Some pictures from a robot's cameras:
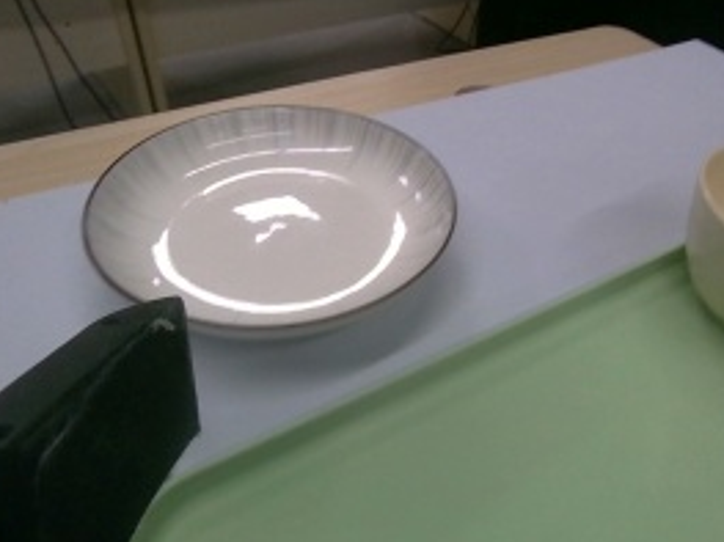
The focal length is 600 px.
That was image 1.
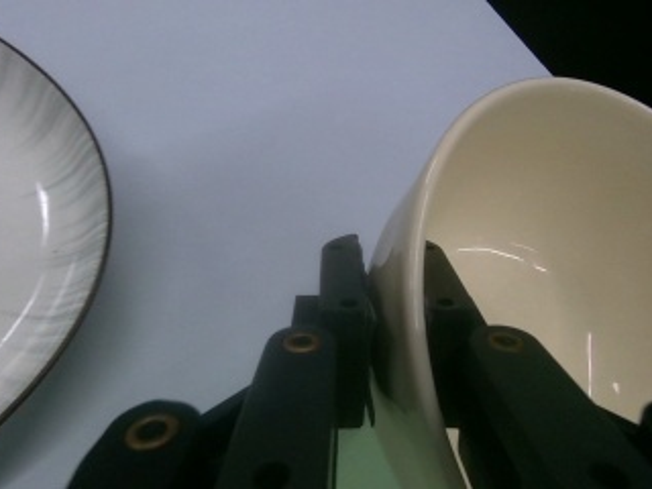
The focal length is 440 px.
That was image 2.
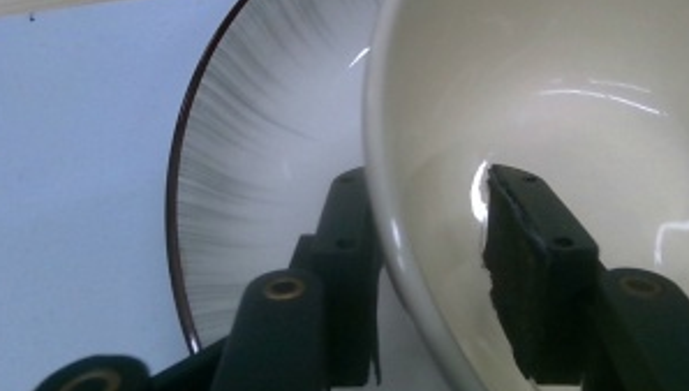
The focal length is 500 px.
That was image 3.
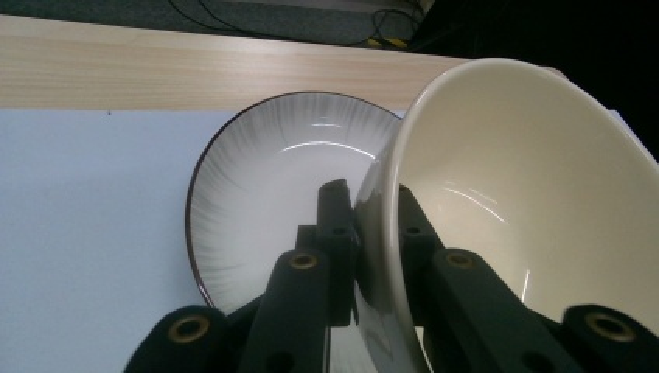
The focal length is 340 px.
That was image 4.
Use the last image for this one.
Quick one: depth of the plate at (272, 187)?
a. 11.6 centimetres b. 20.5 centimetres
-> b.
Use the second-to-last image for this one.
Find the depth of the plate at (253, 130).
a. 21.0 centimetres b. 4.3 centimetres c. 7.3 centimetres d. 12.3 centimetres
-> d.
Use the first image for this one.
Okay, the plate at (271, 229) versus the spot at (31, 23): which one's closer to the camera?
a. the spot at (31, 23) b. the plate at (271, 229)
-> b.
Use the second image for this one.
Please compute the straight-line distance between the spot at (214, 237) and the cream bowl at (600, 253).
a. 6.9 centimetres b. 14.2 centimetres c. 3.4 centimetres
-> b.
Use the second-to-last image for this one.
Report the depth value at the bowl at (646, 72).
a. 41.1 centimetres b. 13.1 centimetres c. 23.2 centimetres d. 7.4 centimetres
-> b.
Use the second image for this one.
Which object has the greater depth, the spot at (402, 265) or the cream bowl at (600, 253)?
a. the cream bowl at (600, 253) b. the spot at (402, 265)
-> a.
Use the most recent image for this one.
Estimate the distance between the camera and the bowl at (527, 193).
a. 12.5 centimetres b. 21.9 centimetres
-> a.
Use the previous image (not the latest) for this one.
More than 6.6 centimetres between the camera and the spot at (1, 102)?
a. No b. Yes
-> b.
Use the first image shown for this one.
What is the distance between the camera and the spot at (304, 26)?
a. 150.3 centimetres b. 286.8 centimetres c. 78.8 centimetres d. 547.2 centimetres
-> a.
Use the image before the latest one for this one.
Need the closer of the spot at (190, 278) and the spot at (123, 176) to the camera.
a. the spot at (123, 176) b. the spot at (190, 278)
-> b.
